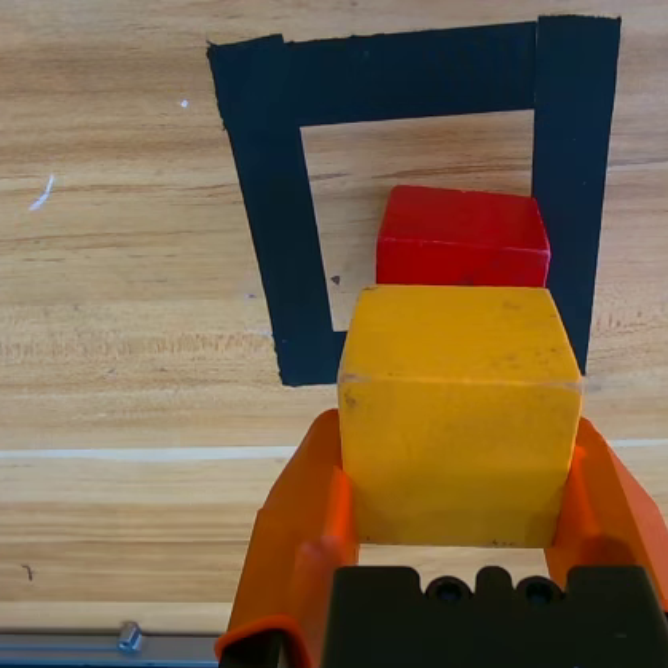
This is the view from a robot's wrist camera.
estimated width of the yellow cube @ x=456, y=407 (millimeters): 42
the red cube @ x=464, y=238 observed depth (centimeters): 14
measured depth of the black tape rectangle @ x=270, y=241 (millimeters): 186
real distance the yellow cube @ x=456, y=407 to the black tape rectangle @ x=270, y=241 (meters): 0.10
